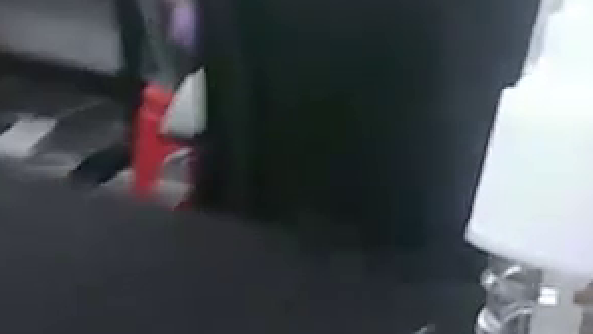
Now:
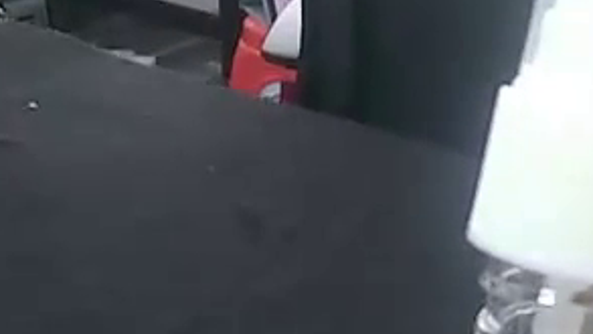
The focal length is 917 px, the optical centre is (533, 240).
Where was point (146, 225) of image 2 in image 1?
out of view
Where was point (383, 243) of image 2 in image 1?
out of view
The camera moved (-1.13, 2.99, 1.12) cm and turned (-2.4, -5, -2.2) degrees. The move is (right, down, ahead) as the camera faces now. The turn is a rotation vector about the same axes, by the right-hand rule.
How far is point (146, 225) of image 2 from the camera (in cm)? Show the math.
Same point in image 1: out of view, so can't triangulate
Depth ≈ 42.1 cm
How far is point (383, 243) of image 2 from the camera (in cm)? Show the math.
Same point in image 1: out of view, so can't triangulate
Depth ≈ 43.4 cm
